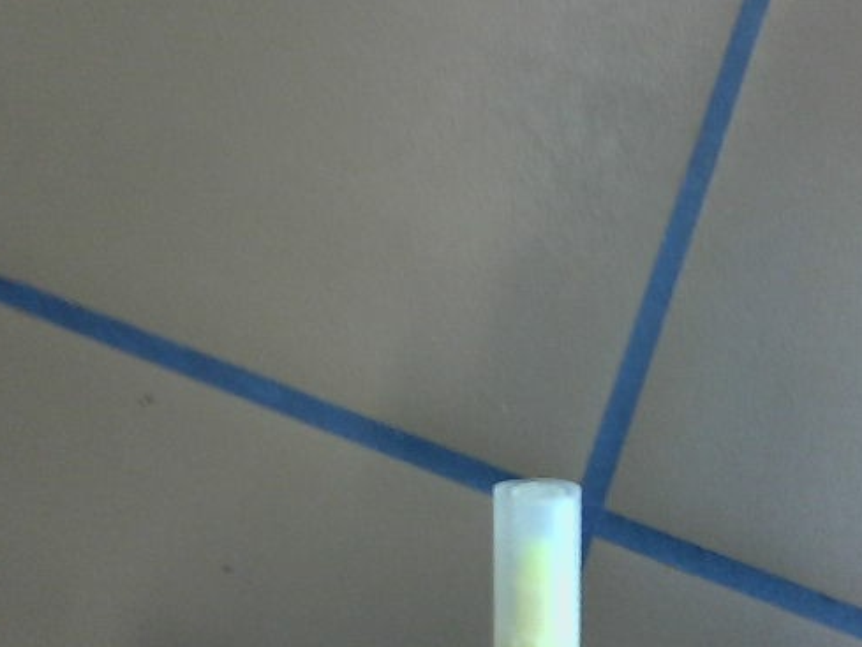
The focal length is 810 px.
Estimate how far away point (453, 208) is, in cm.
30.9
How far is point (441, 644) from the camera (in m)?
0.275
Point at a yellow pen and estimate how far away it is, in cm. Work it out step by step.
Location: (536, 513)
Endpoints: (494, 619), (579, 619)
Apparent size = 579 − 494 = 85 px
True size ≈ 1.5 cm
Depth = focal length × true size ÷ apparent size = 810 × 1.5 ÷ 85 = 14.3 cm
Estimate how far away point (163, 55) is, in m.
0.318
